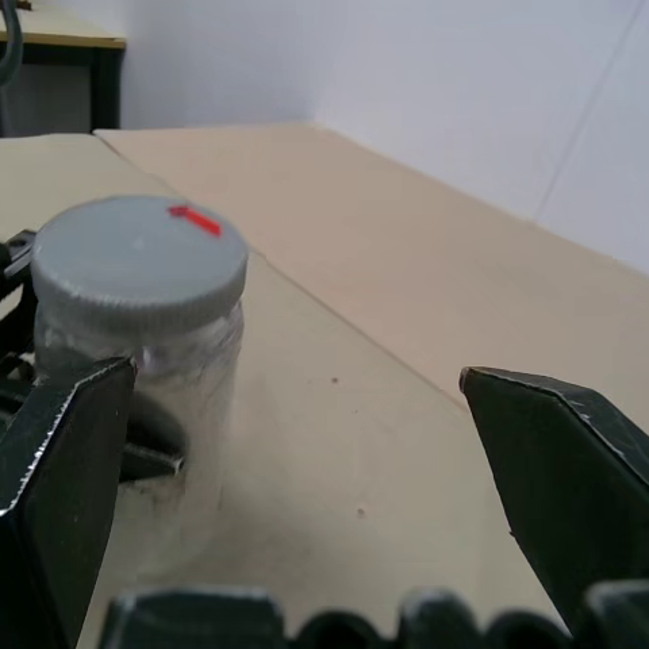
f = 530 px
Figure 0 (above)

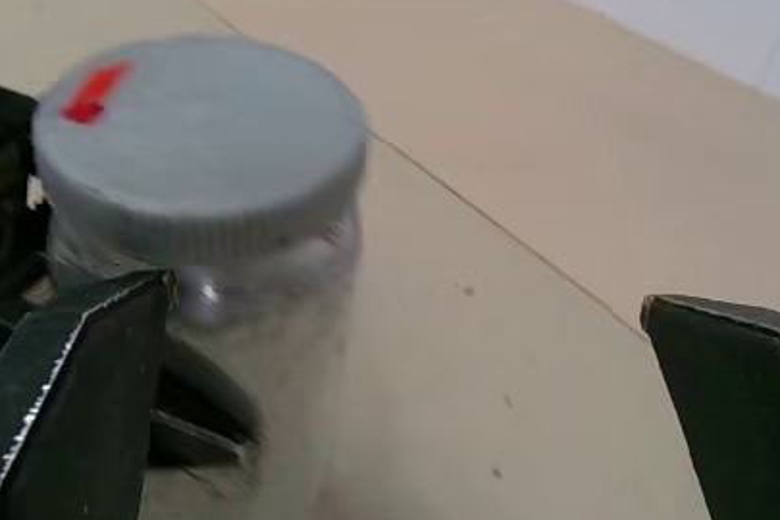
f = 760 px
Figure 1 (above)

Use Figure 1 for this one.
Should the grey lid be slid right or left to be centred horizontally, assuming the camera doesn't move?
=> right
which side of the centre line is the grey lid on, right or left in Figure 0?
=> left
